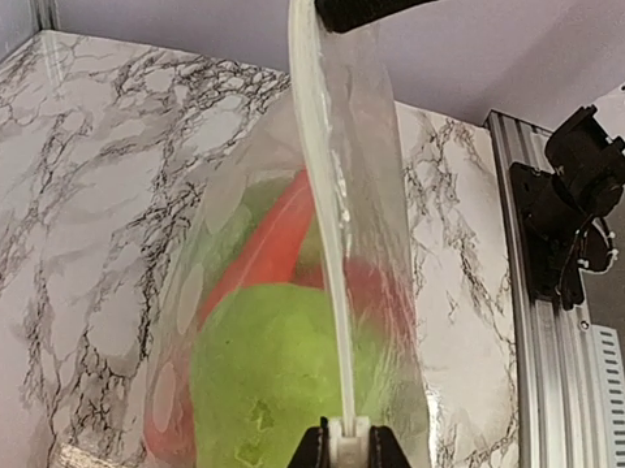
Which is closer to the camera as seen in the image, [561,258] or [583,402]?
[583,402]

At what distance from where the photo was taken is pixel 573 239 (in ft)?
1.36

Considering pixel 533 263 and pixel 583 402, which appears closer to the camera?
pixel 583 402

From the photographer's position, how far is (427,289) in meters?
0.39

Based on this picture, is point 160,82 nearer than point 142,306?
No

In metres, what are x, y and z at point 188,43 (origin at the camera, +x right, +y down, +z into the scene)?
(-0.187, -0.278, 0.590)

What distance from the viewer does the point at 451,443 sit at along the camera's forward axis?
0.30 meters

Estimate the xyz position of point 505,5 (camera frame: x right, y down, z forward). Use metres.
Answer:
(0.242, -0.290, 0.469)

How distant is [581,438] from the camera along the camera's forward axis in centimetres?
31.1

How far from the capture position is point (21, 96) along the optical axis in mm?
460

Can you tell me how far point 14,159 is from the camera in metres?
0.40

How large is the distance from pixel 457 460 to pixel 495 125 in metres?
0.46

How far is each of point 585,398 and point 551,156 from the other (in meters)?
0.24

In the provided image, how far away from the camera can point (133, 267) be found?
35.4cm

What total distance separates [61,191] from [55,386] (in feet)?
0.64

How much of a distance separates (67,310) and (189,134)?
231mm

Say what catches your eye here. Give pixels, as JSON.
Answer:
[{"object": "bag wall", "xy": [266, 378]}]

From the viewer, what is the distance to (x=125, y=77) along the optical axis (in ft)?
1.67
